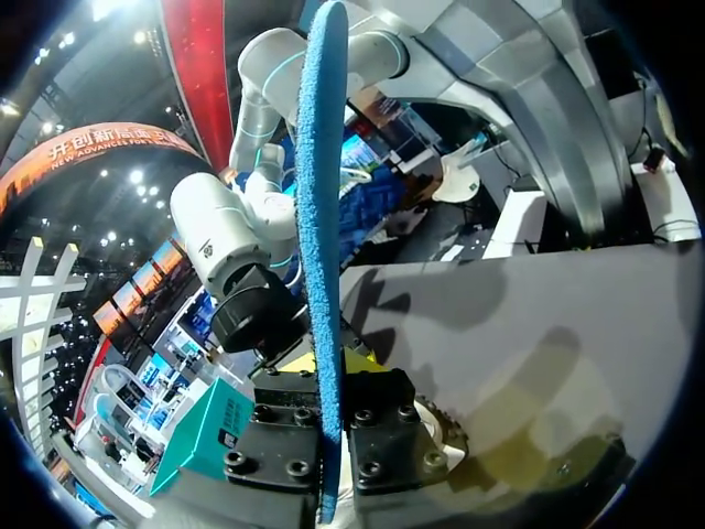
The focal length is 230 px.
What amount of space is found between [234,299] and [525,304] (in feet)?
1.087

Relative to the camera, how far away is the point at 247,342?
0.622ft

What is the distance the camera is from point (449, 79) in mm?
330

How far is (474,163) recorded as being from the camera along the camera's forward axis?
912 mm

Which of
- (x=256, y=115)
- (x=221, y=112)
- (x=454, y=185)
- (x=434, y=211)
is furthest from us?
(x=221, y=112)

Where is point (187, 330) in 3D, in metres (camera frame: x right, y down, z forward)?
(-4.102, 1.788, 4.999)

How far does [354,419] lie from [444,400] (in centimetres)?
22.6

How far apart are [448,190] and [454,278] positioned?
5.584 ft

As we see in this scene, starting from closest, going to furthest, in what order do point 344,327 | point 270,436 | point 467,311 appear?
point 270,436 < point 344,327 < point 467,311

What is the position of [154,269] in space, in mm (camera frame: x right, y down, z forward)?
(-5244, 195, 4946)

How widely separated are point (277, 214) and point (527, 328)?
385 millimetres

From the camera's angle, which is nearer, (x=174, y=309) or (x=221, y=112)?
(x=221, y=112)

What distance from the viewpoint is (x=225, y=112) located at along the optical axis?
411.2 cm

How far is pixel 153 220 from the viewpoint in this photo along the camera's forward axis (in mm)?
4873

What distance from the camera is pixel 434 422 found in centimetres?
15.7

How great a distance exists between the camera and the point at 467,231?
6.326ft

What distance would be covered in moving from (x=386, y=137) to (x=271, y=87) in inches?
202.31

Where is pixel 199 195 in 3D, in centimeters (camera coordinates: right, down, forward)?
(-19.4, -9.1, 26.5)

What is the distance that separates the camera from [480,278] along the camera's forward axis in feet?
1.112

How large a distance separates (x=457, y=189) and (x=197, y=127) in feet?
17.682

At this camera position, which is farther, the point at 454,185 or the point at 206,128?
the point at 206,128

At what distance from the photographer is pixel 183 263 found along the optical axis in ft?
17.589

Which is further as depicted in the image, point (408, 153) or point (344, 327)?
point (408, 153)
